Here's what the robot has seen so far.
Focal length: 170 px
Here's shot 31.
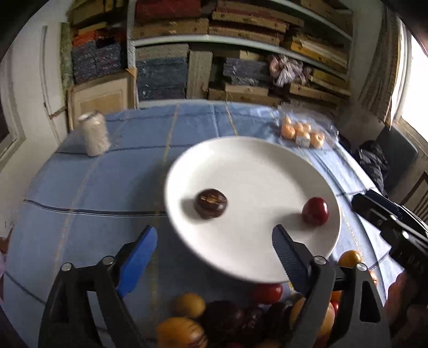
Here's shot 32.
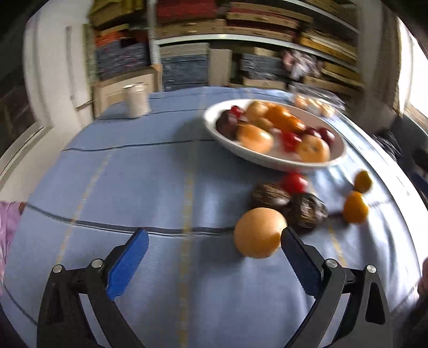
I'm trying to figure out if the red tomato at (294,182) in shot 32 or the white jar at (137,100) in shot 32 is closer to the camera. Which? The red tomato.
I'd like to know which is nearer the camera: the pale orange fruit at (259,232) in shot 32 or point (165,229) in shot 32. The pale orange fruit at (259,232) in shot 32.
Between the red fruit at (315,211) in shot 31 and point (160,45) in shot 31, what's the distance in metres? 1.309 m.
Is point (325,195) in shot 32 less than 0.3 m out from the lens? Yes.
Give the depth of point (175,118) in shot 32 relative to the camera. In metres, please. 0.349 m.
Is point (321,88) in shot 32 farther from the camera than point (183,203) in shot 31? Yes.
